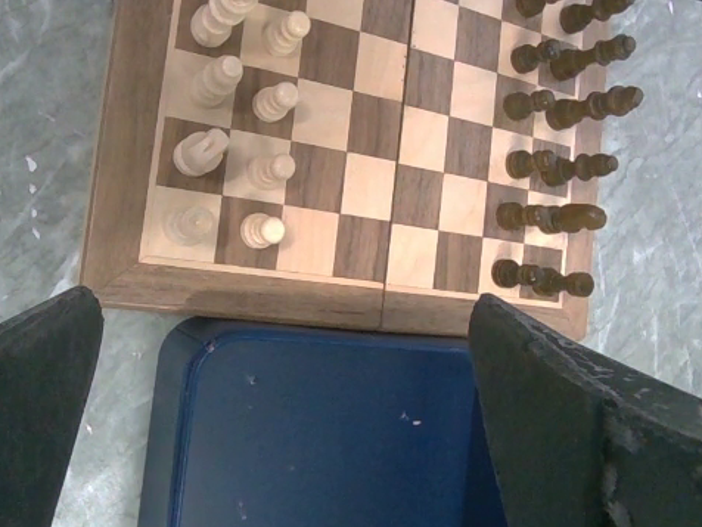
With respect to the gripper, is the board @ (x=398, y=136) located on the left or on the right?
=> Right
How far is the fingertip position from the blue tray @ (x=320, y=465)?
=> Approx. 210 mm
What's the distance from my viewpoint to the board?
=> Approx. 327 mm
